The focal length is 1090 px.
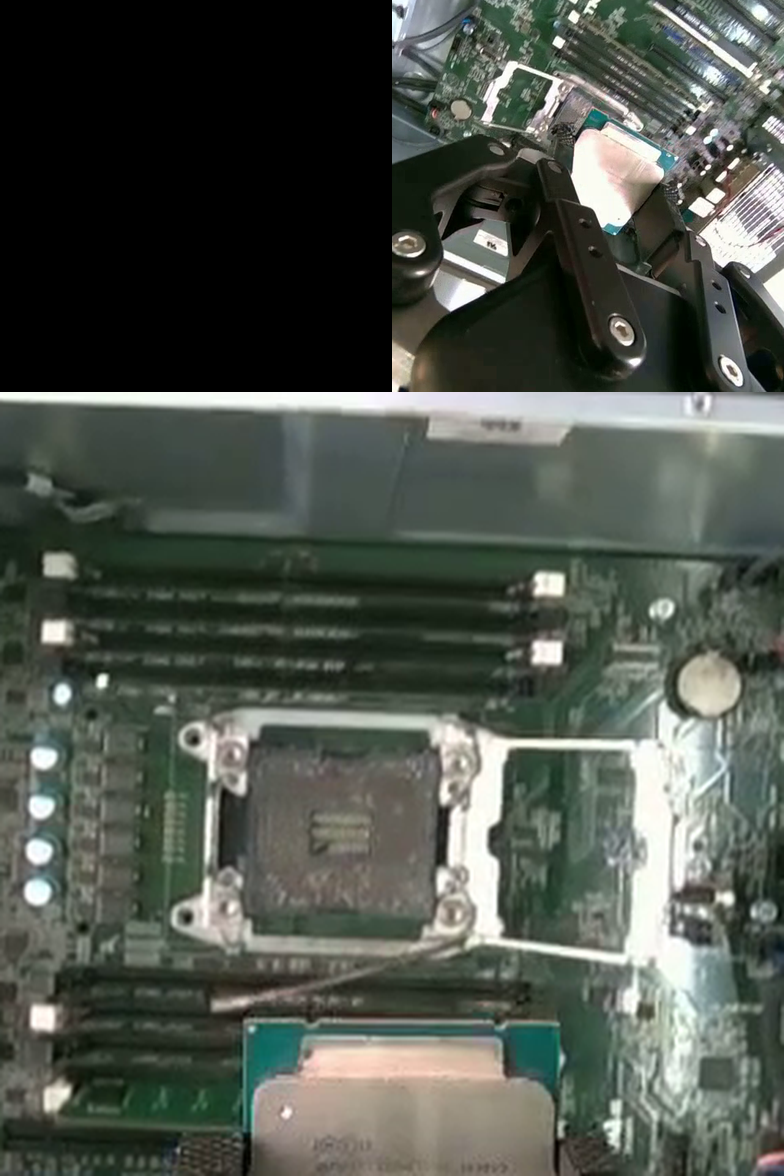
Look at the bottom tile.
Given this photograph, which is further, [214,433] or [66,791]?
[66,791]

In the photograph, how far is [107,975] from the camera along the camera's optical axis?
0.331 meters

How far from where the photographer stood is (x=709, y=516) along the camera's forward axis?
0.981 ft

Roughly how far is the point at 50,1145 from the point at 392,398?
0.249m

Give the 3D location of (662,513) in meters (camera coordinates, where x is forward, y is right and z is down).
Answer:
(0.297, 0.073, -0.074)

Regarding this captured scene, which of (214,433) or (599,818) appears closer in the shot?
(214,433)

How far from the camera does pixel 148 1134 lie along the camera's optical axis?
332mm

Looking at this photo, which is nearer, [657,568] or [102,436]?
[102,436]

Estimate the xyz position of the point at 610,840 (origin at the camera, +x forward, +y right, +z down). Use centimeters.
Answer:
(34.6, 6.8, 1.8)

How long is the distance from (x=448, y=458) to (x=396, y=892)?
0.140 metres

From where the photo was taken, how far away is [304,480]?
0.895 ft

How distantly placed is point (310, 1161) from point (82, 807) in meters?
0.203

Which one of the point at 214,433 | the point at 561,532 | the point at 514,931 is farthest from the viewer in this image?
the point at 514,931

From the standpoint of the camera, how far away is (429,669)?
0.340 metres

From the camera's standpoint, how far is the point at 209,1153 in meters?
0.148

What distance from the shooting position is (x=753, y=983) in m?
0.350

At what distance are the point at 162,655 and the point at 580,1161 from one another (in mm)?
229

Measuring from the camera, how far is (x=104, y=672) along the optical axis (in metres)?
0.332

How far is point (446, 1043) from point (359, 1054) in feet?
0.045

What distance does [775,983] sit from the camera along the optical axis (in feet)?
1.105

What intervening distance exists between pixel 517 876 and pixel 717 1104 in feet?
0.315

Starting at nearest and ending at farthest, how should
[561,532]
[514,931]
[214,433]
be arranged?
1. [214,433]
2. [561,532]
3. [514,931]

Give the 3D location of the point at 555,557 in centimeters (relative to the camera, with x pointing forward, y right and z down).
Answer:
(34.3, 5.1, -7.2)
